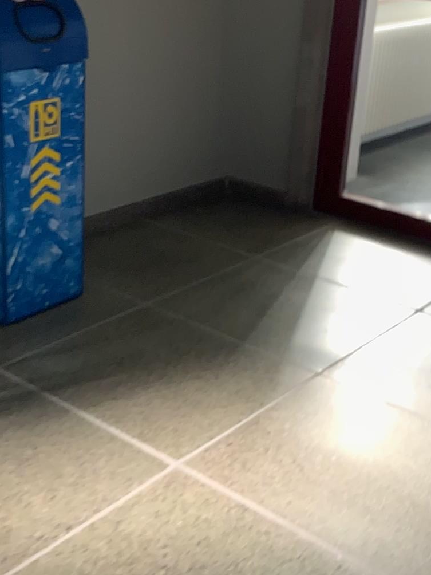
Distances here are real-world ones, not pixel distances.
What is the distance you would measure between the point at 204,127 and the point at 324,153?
0.60 meters

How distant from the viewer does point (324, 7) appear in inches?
158

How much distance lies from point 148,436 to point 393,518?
0.68 metres

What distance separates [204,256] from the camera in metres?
3.75

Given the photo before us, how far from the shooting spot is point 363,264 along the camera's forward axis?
149 inches

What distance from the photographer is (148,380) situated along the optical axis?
280 cm

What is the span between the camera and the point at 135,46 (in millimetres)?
3886

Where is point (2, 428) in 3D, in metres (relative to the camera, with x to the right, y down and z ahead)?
(-0.58, 0.38, 2.52)

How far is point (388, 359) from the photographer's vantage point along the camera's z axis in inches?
119

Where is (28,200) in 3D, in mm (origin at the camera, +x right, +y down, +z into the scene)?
(-601, -279, 2933)

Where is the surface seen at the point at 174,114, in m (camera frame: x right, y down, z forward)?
(-0.19, -0.80, 4.23)

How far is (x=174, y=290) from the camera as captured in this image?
3.41 meters

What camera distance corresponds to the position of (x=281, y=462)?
2.46 metres

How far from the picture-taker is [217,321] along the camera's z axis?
320 centimetres
